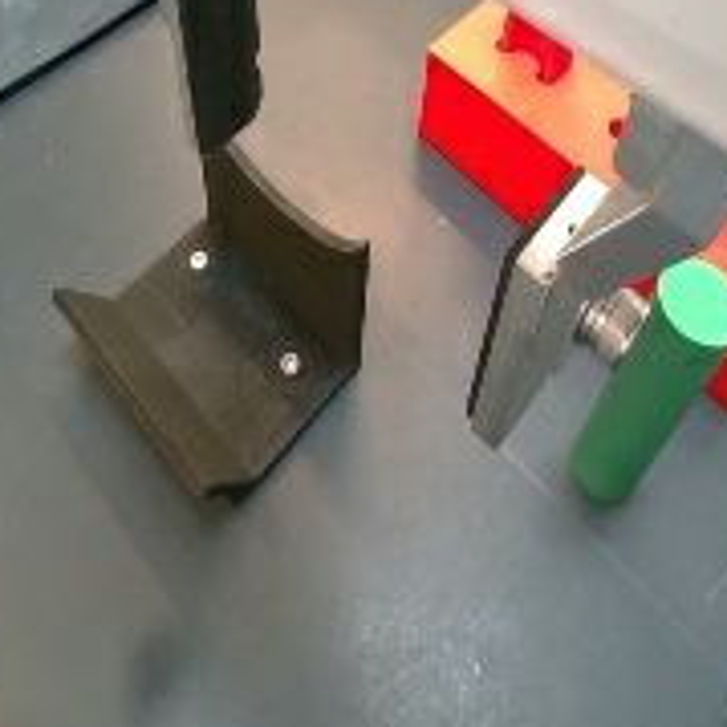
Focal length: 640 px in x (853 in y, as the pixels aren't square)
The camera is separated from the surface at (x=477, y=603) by 0.29 m.
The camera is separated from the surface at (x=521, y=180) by 0.38 m.
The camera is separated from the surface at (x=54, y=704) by 0.26 m.
